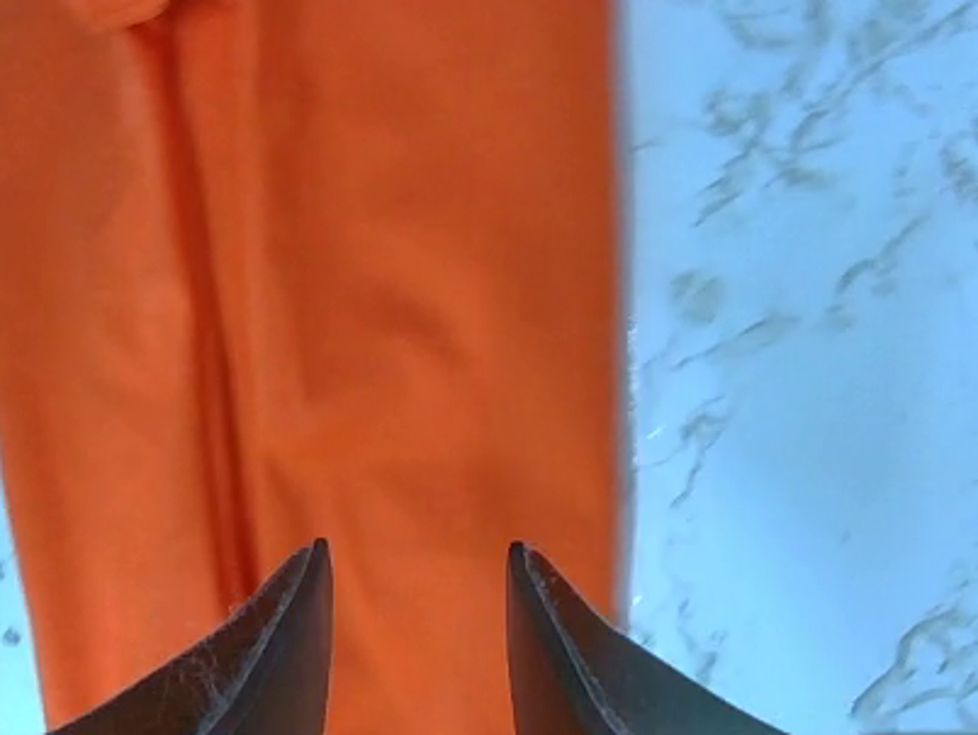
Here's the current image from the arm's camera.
Input: How far off are the gripper fingertips from the orange cloth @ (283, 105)?
1. 2 inches 2. 4 inches 3. 6 inches
Output: 3.
